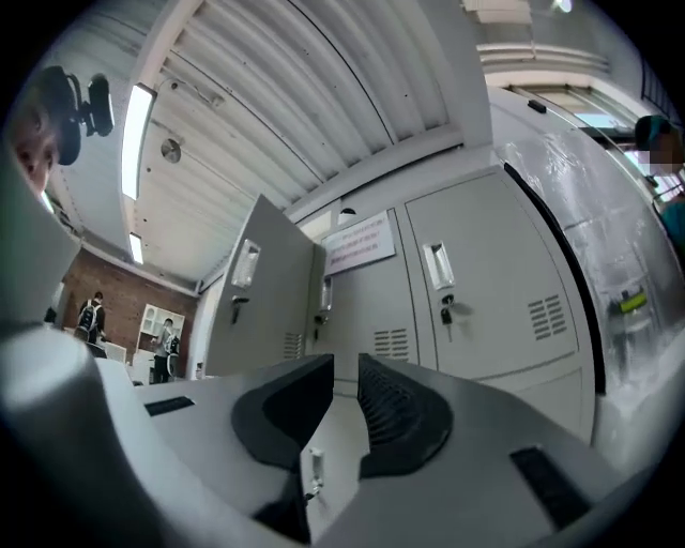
(1) depth of the spot at (326,337)
Solution: Close to 38.4 centimetres.
(2) depth of the spot at (325,133)
Solution: Close to 103.1 centimetres.
(3) depth of the spot at (481,300)
Solution: Close to 22.9 centimetres.
(4) depth of the spot at (339,229)
Solution: Close to 51.4 centimetres.
(5) depth of the spot at (324,237)
Solution: Close to 54.6 centimetres.
(6) depth of the spot at (393,232)
Solution: Close to 39.1 centimetres.
(7) Give me the direct distance from the spot at (393,232) to the spot at (325,133).
Solution: roughly 123.1 centimetres
